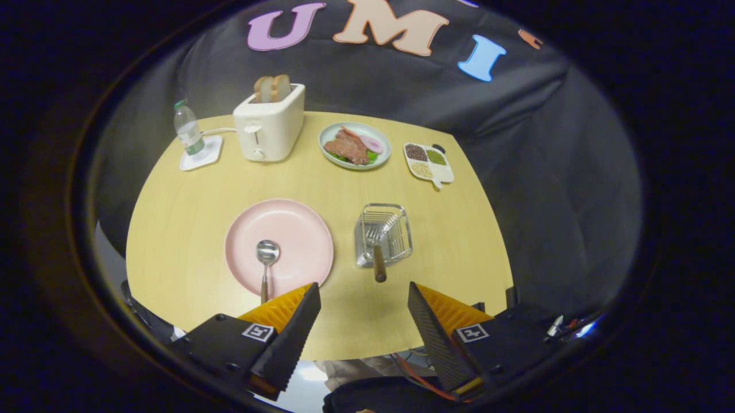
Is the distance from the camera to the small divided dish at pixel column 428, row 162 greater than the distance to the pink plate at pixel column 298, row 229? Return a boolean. True
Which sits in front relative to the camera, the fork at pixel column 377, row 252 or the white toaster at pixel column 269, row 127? The fork.
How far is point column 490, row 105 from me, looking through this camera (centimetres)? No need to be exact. Approximately 58 centimetres.
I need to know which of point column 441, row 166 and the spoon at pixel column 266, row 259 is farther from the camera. Point column 441, row 166.
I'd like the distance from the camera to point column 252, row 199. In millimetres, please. Approximately 357 millimetres.
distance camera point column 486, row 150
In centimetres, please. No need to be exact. Approximately 85 centimetres.
